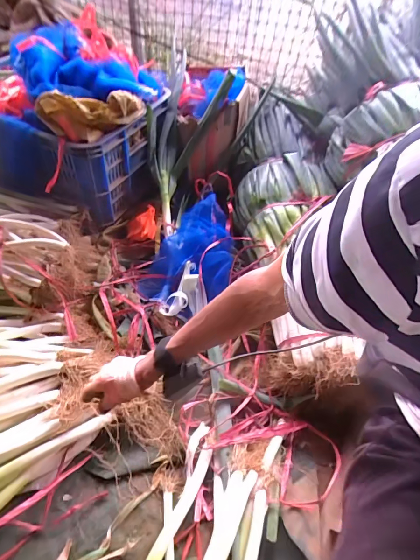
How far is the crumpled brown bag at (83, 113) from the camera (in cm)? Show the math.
Endpoints: (35, 112), (145, 112)
Physical size ≈ 25.2 cm
Apparent size = 145 - 35 = 110 px
Focal length ≈ 320 px
Depth = focal length · physical size / apparent size = 320 · 25.2 / 110 = 73.3 cm
